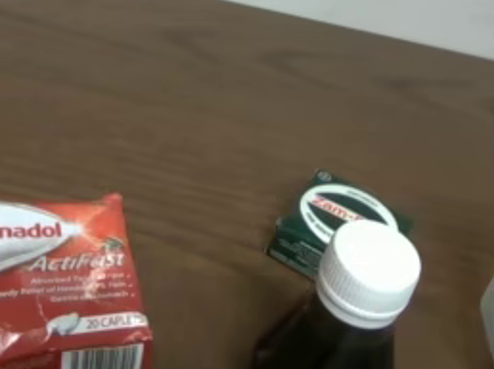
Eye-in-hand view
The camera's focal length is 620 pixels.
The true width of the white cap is 29 mm.
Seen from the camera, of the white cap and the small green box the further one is the small green box.
